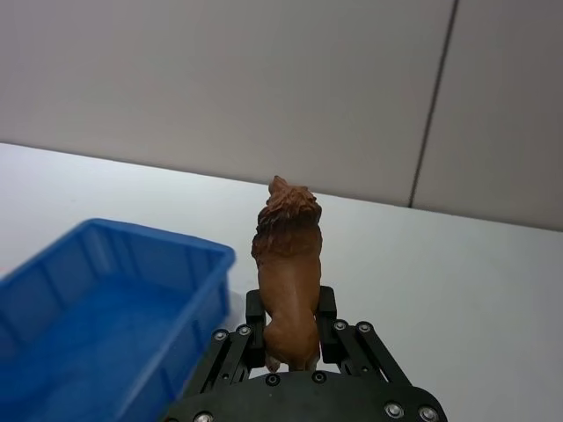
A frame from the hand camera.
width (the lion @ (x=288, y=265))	3 centimetres.
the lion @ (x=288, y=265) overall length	8 centimetres.
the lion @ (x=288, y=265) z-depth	16 centimetres.
